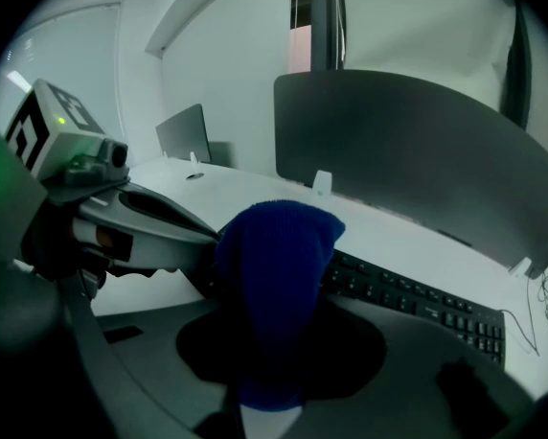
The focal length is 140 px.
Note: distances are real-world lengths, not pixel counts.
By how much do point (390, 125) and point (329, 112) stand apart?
0.108m

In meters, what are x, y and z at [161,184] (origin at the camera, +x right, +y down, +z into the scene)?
(-0.442, -0.135, 0.484)

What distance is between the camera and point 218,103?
0.565 meters

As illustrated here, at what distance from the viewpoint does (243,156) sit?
65.3 centimetres

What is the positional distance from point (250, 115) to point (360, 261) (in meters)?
0.632

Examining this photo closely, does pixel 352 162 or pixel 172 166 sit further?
pixel 172 166

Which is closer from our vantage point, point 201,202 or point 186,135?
point 201,202

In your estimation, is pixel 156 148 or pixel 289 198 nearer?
pixel 289 198

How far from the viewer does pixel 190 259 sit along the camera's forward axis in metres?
0.096

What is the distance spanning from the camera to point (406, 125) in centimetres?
14.7

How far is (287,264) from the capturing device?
0.234 ft

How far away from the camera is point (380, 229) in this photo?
0.733 feet

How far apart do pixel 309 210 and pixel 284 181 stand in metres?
0.323

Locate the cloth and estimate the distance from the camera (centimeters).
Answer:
[273,288], 7.0 centimeters

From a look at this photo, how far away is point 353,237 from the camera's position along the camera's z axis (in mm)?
218

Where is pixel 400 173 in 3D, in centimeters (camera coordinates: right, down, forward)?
(21.7, -7.9, 19.1)

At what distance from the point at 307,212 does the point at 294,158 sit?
10.55 inches

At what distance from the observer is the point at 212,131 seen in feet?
2.268
